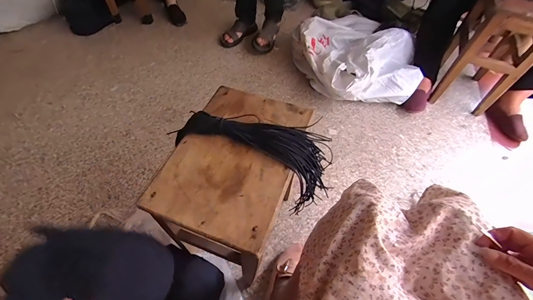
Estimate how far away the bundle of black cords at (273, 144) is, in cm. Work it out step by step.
Edges: (190, 111), (327, 189)
Actual span: about 31.8 cm
Span in pixels = sqrt((327 - 190)^2 + (189 - 111)^2) = 158 px
Focal length: about 260 px
Distance = focal length * actual span / span in pixels = 260 * 31.8 / 158 = 52.3 cm
